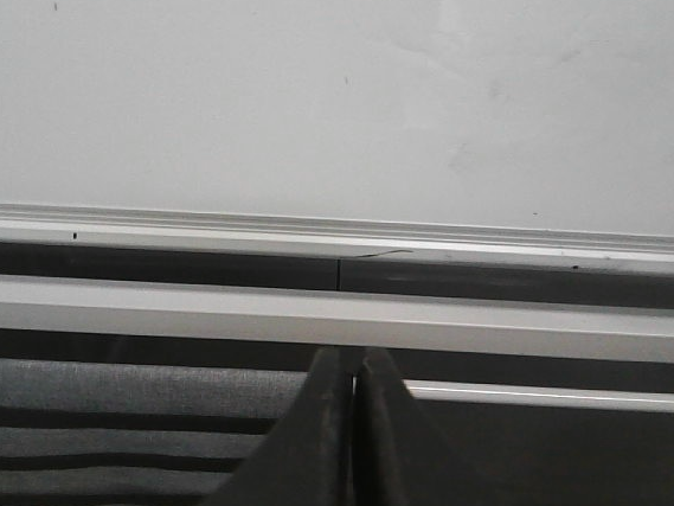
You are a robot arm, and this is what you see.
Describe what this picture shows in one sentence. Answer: A plain, slightly marked white surface fills the top, with pale horizontal rails and dark gaps beneath it, grey striped fabric-like material at the lower left, and dark gripper fingers at the bottom centre.
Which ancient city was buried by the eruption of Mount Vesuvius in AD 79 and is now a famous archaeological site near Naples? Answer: The city was Pompeii.
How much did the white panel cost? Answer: Can't tell from the photo
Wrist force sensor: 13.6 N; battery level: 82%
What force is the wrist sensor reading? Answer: The wrist force sensor reads 13.6 N.
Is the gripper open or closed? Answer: Closed, or very nearly so
Which is more close to camera, pixel (x=565, y=217) or pixel (x=656, y=40)? Answer: pixel (x=656, y=40)
